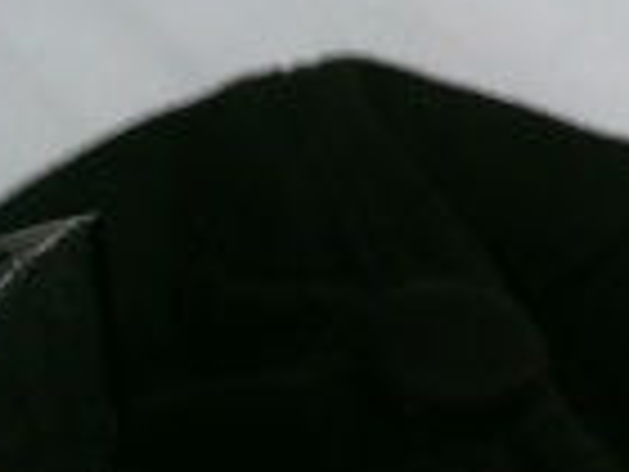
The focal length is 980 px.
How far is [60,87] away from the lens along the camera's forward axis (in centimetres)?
24.3

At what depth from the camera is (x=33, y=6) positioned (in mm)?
258

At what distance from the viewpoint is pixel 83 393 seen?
0.292 ft

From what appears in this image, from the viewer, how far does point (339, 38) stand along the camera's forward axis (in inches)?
9.19

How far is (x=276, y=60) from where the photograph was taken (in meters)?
0.23

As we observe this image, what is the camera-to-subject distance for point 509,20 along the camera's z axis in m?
0.23

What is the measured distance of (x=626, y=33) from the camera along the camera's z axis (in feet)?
0.72

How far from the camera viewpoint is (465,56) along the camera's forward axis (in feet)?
0.73

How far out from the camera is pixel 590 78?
0.703 feet
